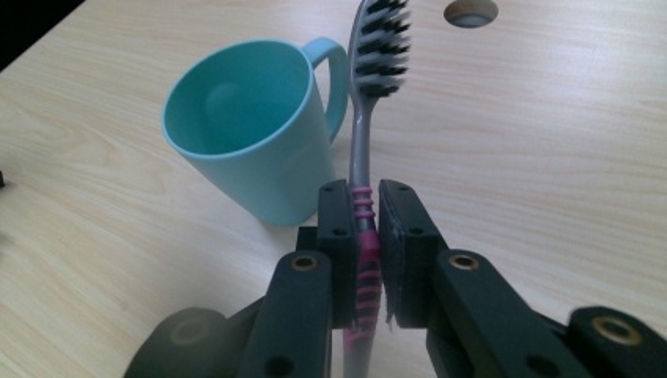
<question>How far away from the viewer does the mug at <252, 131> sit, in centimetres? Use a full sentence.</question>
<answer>Looking through the camera, the mug at <252, 131> is about 25.4 centimetres away.</answer>
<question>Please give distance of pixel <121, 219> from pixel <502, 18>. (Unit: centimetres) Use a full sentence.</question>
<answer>Pixel <502, 18> lies at a distance from pixel <121, 219> of about 38.6 centimetres.</answer>
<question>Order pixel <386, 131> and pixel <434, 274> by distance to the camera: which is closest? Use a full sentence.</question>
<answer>Comparing how far pixel <386, 131> and pixel <434, 274> are from the camera, the nearer is pixel <434, 274>.</answer>
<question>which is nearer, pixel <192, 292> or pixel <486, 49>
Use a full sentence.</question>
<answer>Weighing pixel <192, 292> against pixel <486, 49> for camera distance, the nearer is pixel <192, 292>.</answer>
